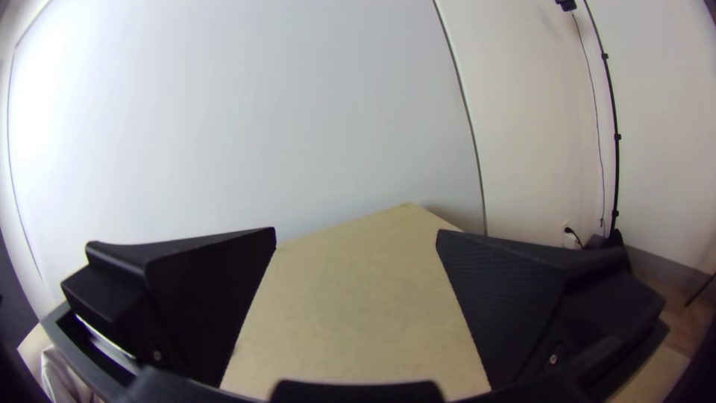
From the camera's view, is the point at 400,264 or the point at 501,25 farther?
the point at 501,25

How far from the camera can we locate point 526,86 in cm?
72.2

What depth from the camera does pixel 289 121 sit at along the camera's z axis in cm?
56.2

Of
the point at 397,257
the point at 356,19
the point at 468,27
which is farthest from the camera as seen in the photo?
the point at 468,27

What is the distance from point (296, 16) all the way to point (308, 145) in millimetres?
328

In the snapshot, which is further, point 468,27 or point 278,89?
point 468,27

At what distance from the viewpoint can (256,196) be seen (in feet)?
1.842

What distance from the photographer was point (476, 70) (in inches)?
26.21

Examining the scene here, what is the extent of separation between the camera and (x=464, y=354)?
0.555ft

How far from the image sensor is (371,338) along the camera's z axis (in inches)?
8.86

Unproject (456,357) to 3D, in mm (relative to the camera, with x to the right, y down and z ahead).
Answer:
(88, 165, 169)

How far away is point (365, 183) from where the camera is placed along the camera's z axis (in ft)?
2.039

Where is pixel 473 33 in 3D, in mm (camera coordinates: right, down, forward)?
(363, -422, 652)

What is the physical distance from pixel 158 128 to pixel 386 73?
1.933 ft

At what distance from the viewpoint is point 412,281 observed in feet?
0.998

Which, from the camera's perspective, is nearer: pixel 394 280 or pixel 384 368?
pixel 384 368

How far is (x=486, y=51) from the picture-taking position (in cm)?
66.9

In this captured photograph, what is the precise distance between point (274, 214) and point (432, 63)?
55.9 centimetres

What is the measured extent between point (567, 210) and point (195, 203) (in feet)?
4.620

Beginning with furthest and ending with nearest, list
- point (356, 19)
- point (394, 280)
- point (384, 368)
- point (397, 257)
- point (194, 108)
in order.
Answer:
point (356, 19), point (194, 108), point (397, 257), point (394, 280), point (384, 368)

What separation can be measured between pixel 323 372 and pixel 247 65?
1.952 feet

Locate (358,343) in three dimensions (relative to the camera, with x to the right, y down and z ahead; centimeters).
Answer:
(0.2, 17.9, 22.1)

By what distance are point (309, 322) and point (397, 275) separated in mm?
135
